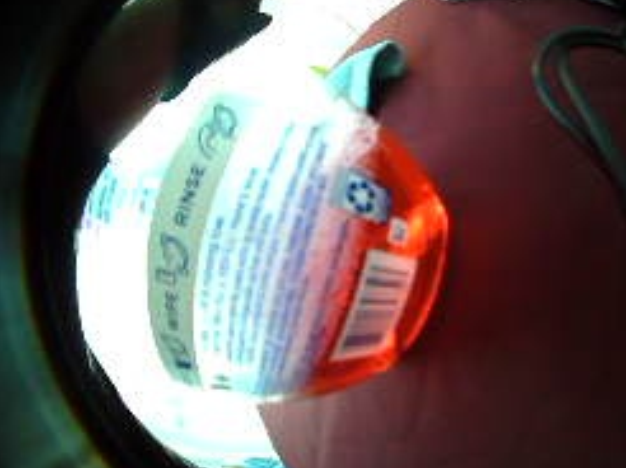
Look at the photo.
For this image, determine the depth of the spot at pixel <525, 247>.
47 mm
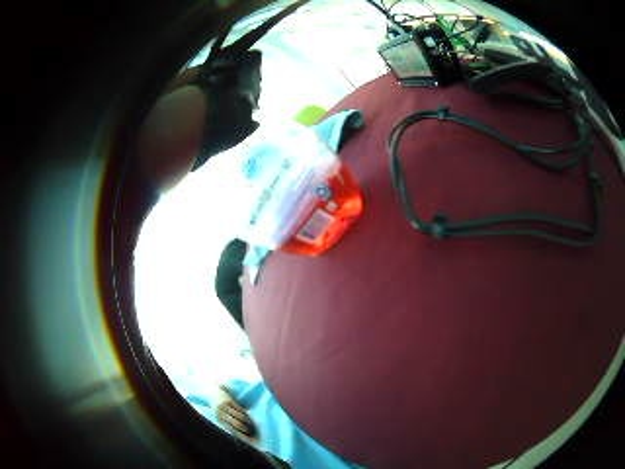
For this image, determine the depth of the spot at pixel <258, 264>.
318 mm
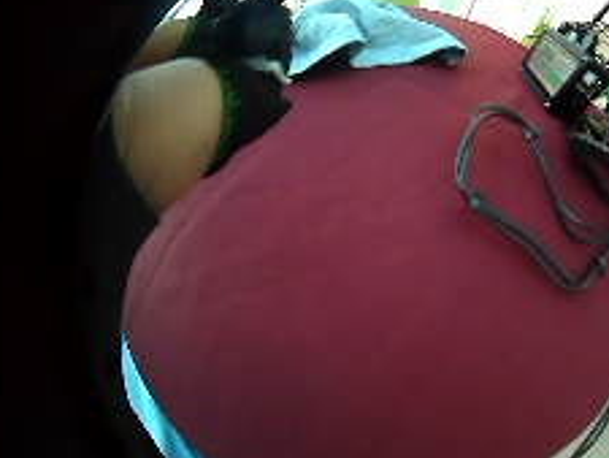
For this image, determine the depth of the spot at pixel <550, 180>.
94 mm
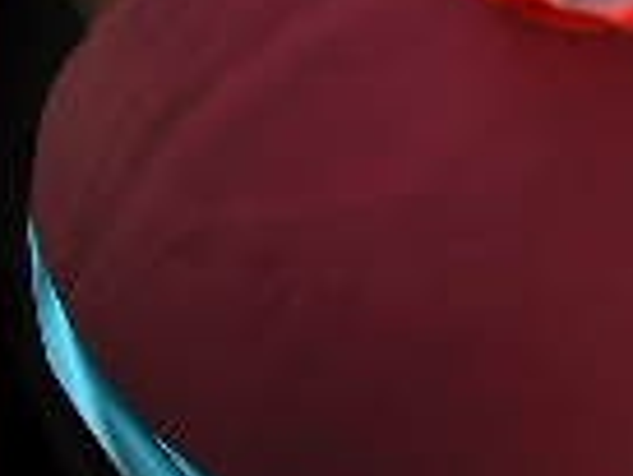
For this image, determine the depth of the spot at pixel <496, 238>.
142 mm
